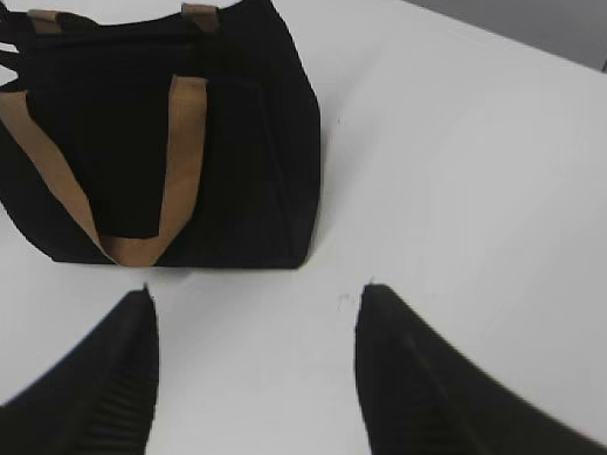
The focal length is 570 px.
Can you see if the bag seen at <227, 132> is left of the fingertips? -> yes
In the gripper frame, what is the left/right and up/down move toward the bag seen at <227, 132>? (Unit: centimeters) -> 1.6 left, 3.9 down
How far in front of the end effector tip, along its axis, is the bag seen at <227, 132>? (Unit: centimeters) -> 28.9
